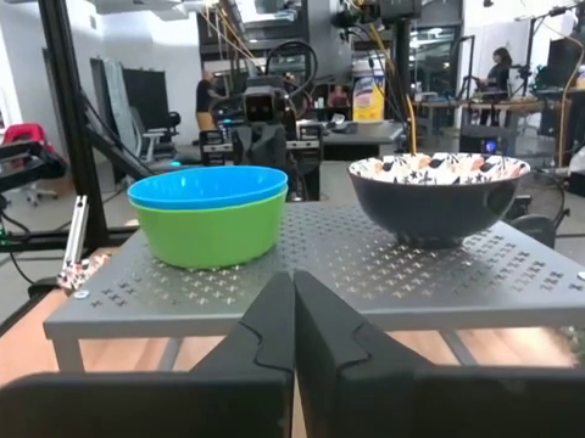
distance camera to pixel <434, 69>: 529.1 centimeters
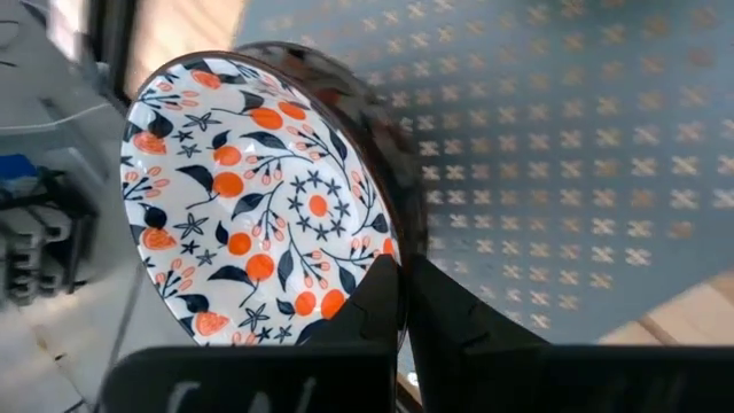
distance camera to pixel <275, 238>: 16.4 centimeters
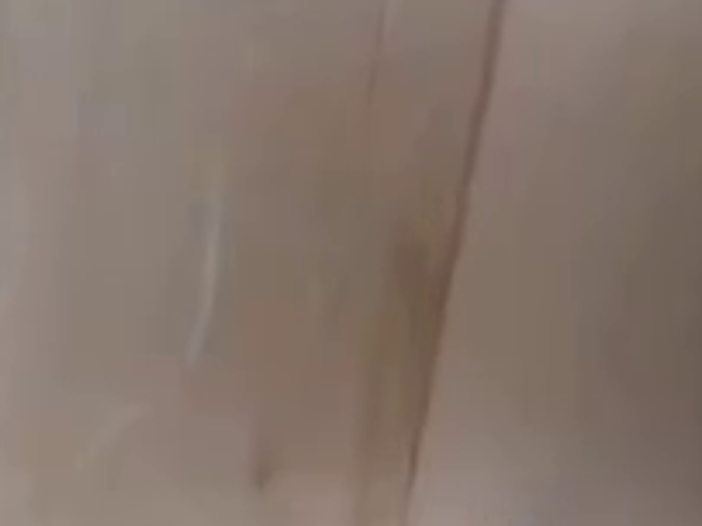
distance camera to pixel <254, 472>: 13.8 centimeters
